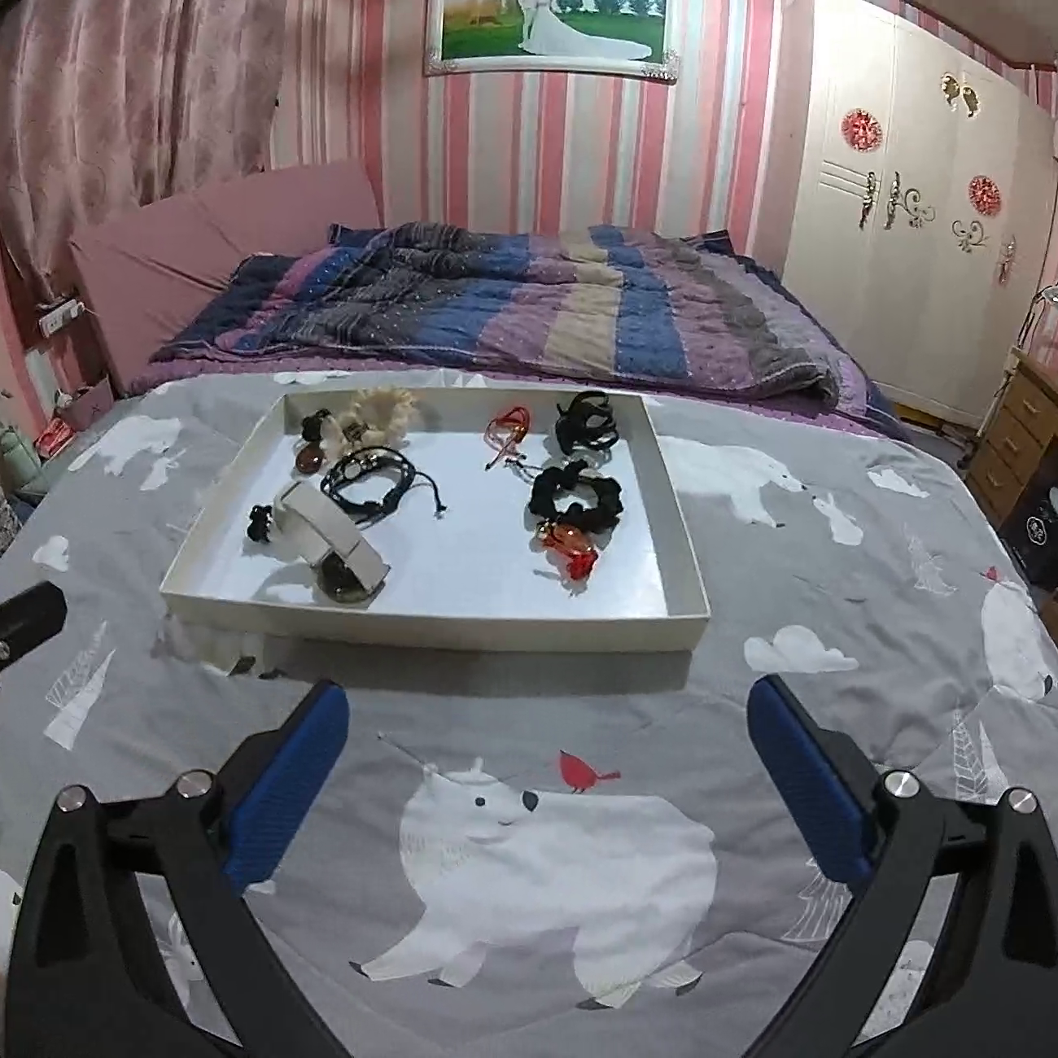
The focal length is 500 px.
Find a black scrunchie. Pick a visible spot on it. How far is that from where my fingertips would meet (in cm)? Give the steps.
Where the fingertips would meet: at (548, 673), depth ~ 12.9 cm
Black scrunchie: at (591, 519), depth ~ 33.6 cm
Forward = object depth - fingertip depth = 33.6 - 12.9 = 20.7 cm
Right of the fingertips ~ 3.0 cm
Down from the fingertips ~ -4.7 cm
Total distance = sqrt(forward**2 + right**2 + down**2) = sqrt(20.7**2 + 3.0**2 + (-4.7)**2) = 21.4 cm
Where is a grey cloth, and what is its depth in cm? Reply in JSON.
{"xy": [676, 876], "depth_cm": 18.6}
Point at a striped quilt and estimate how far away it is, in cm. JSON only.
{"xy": [600, 303], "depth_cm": 132.9}
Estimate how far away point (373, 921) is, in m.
0.16
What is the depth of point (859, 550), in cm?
34.1
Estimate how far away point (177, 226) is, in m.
1.14
